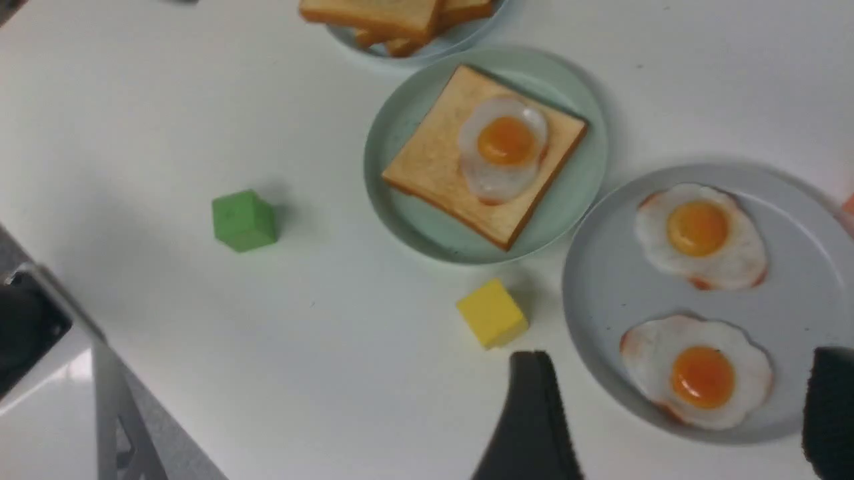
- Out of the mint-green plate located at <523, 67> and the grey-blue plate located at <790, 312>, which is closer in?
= grey-blue plate
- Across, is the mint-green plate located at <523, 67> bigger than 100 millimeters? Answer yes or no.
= Yes
